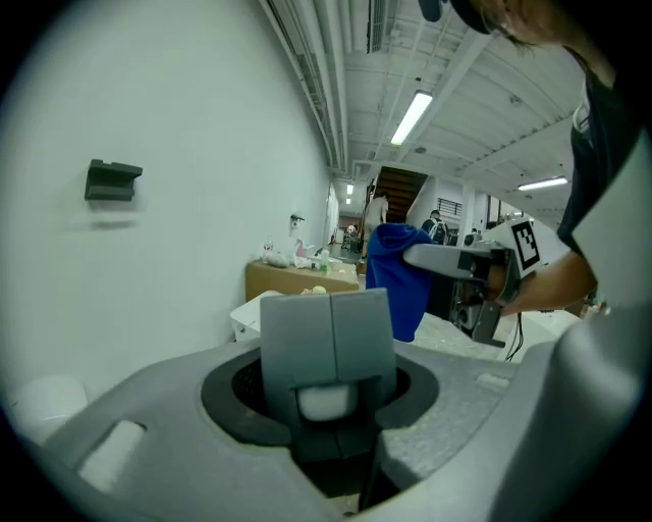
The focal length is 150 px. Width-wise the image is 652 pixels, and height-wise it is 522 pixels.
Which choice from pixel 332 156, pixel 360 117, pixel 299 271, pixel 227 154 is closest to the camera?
pixel 227 154

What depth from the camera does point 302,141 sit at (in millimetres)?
1699

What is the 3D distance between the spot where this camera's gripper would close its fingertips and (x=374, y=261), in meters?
0.10

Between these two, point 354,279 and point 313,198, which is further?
point 313,198

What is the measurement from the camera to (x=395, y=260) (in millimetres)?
168

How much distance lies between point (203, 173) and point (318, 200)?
269.5cm

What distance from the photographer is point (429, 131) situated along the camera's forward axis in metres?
1.83

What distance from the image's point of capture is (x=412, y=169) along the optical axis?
116.37 inches

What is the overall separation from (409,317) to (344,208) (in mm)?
4703

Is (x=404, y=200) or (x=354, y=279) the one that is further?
(x=404, y=200)

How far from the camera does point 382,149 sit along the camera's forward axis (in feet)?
8.85

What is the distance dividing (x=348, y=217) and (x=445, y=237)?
2990 mm

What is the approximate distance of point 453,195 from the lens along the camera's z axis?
9.882ft

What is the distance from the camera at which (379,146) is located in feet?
7.97

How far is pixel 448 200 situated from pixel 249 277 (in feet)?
14.77

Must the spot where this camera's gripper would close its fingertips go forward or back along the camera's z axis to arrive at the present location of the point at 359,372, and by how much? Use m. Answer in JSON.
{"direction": "back", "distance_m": 0.049}

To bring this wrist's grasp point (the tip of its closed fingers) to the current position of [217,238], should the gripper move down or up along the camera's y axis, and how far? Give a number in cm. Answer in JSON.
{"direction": "up", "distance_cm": 17.5}

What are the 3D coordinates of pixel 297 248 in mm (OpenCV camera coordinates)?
(-220, -103, 1376)

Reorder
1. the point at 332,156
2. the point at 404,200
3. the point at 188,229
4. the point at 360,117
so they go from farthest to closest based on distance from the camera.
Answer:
the point at 404,200, the point at 332,156, the point at 360,117, the point at 188,229

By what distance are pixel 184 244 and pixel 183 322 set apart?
38.8 cm

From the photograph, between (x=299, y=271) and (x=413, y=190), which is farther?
(x=413, y=190)

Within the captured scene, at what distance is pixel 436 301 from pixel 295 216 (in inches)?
70.60

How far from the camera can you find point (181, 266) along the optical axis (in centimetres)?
56.3

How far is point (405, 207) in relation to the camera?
4.20 m

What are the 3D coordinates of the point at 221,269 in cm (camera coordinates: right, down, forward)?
(-60.7, 6.0, 83.4)

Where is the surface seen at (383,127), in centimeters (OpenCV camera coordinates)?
(105.1, -226.8, 207.2)

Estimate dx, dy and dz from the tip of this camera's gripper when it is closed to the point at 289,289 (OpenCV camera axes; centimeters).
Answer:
(-22.8, 14.5, 90.8)
